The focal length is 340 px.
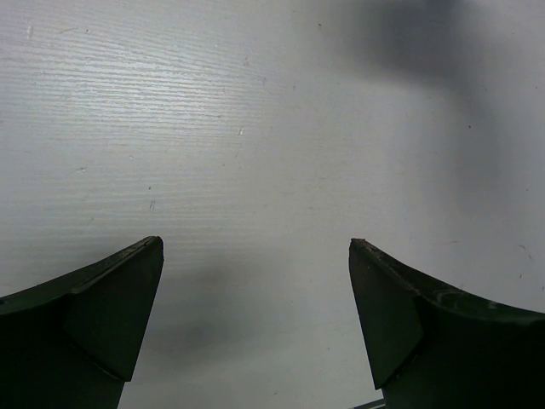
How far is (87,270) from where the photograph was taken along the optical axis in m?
0.102

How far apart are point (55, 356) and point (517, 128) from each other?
44.9 centimetres

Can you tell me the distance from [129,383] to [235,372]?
8.0 cm

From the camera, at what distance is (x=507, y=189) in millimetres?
369

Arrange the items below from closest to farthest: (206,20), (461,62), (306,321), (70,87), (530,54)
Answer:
(70,87) < (206,20) < (306,321) < (461,62) < (530,54)

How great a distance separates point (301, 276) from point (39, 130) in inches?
8.40

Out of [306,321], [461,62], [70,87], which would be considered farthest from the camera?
[461,62]

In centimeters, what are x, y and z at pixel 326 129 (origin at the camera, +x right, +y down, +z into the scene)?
(5.0, -6.4, 27.4)

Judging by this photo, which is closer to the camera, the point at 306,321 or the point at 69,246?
the point at 69,246

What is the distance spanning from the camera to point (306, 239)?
279 millimetres

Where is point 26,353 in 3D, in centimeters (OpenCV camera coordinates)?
(-4.9, 2.9, 6.7)

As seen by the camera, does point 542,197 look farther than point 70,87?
Yes

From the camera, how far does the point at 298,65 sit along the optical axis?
0.258m

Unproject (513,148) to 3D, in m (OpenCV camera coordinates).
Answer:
(0.274, -0.065, 0.365)

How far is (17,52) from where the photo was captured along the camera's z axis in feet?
0.628

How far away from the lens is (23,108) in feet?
0.642

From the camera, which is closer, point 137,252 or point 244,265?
point 137,252

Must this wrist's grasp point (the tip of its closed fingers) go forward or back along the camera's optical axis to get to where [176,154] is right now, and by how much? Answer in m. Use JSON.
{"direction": "forward", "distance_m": 0.082}

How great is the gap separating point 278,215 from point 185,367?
137 millimetres

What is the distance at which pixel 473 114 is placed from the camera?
335 mm

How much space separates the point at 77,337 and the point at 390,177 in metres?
0.280

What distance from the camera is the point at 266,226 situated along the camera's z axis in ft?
0.866

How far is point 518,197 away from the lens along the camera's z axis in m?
0.378

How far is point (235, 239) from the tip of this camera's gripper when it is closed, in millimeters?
108

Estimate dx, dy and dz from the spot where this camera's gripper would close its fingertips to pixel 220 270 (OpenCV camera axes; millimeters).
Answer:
(-29, 31, 105)

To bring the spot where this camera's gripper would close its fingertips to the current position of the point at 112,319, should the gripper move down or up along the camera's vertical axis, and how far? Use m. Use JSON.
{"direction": "down", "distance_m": 0.018}
